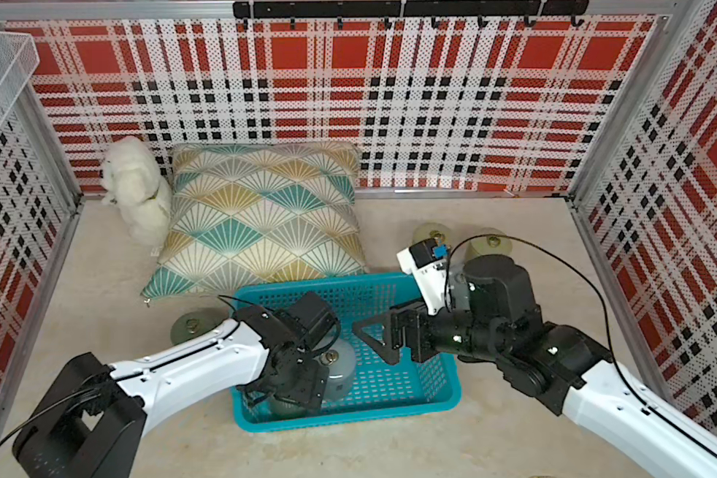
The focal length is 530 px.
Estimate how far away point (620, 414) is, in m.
0.490
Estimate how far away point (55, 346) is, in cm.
100.2
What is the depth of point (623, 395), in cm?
50.3
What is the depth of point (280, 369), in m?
0.644
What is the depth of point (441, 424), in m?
0.903
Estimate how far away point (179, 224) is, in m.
0.992
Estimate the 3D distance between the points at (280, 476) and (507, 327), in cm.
46.3
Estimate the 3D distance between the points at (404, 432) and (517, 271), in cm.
42.5
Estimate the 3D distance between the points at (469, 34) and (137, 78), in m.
0.639
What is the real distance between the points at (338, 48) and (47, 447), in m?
0.820
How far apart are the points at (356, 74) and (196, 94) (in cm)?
32.7
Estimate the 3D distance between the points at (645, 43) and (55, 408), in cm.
112.3
